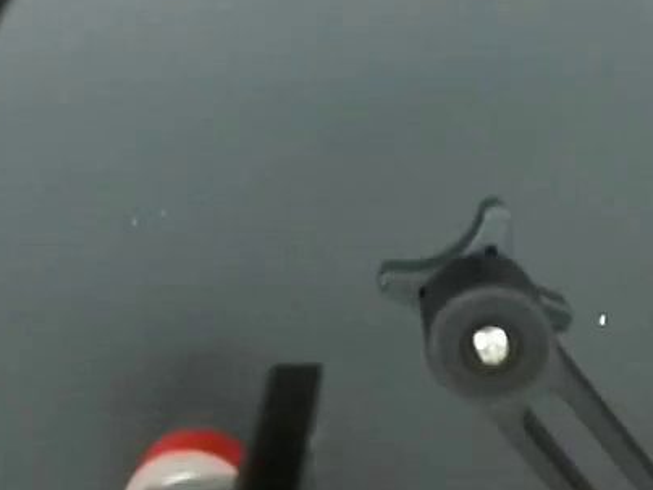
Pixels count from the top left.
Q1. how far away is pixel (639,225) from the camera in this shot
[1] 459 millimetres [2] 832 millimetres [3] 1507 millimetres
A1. [1] 459 millimetres

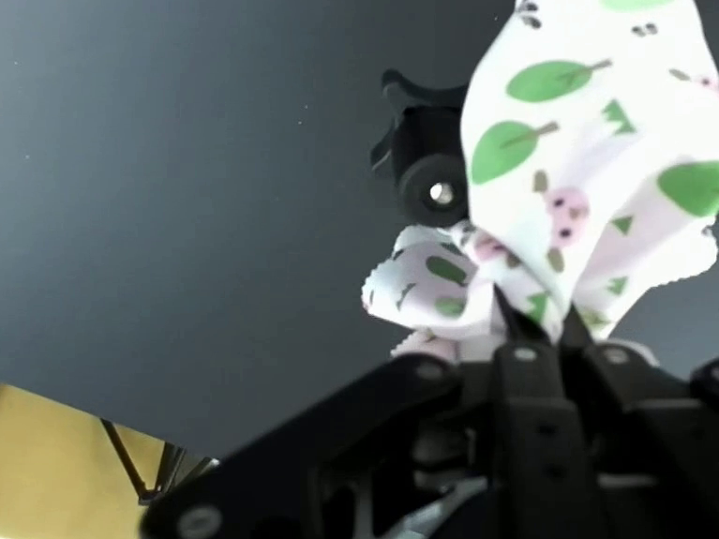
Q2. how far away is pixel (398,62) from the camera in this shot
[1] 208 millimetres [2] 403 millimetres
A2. [2] 403 millimetres

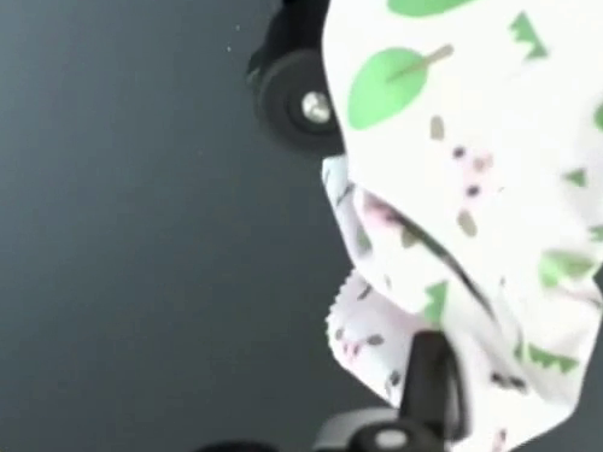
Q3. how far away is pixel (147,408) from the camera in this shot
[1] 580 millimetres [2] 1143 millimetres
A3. [1] 580 millimetres

